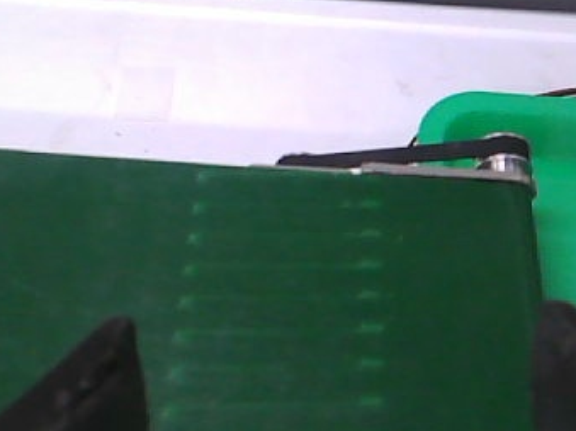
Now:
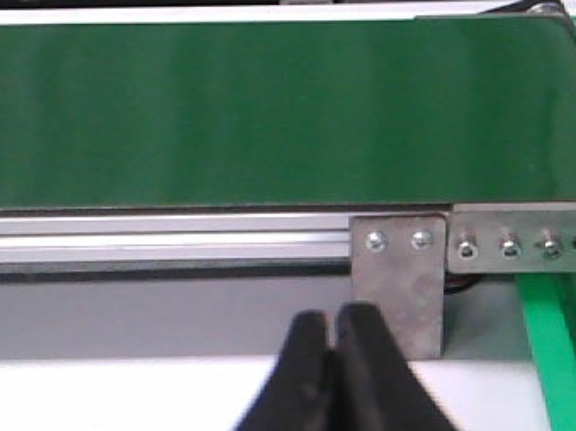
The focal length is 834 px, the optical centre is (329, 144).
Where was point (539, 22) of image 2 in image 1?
[495, 191]
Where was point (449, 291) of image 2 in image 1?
out of view
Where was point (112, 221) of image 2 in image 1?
out of view
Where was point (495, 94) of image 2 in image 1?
[431, 327]
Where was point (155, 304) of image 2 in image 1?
out of view
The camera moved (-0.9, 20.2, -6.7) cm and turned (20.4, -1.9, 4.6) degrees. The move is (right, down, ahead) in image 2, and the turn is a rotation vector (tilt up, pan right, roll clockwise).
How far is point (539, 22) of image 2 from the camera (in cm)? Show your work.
Match in image 1: (495, 191)
Lens distortion: small
Without the rotation = (495, 191) rotated by (-20.4, 1.9, -4.6) degrees = (556, 493)
Parallax in y = 493 − 22 = 471 px
Pixels from centre = 493 − 144 = 349 px
Depth = (focal length × move down − pixels from centre × move ahead) / parallax = (834 × 20.2 − 349 × (-6.7)) / 471 = (16846.8 − (-2338.3)) / 471 = 19185.1 / 471 = 40.7 cm
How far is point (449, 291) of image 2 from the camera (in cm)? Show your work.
Match in image 1: out of view, so can't triangulate
Depth ≈ 33.1 cm
